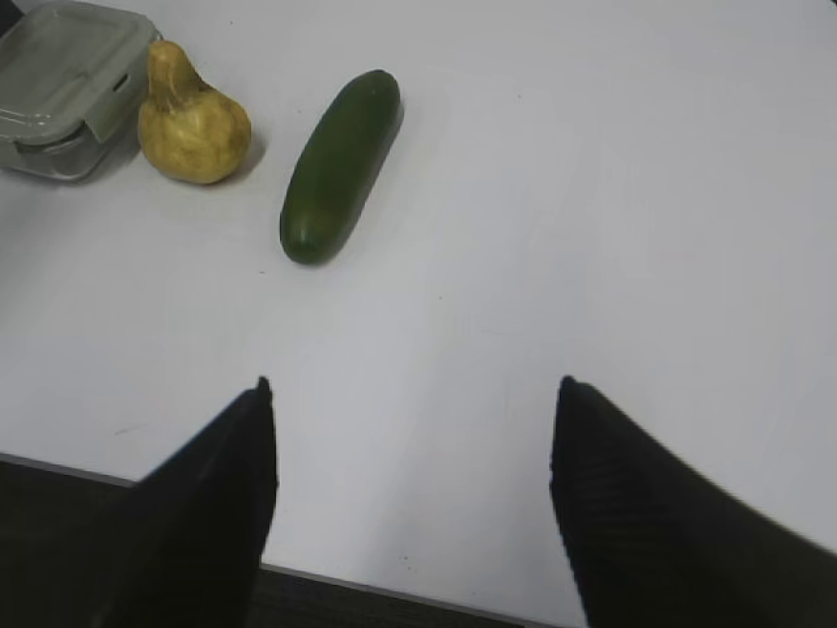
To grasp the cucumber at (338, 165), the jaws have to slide left.
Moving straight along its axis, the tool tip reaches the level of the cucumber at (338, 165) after 31.5 centimetres.
